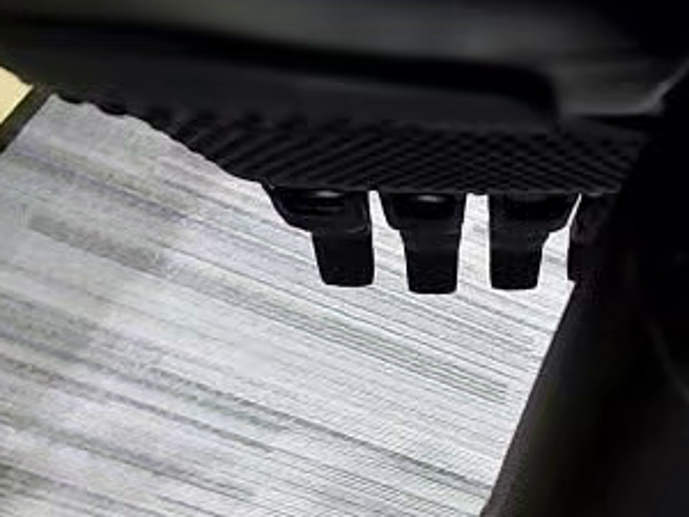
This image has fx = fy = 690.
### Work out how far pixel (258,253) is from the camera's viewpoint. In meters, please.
That's 0.836 m.

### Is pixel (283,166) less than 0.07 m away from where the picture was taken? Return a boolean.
False

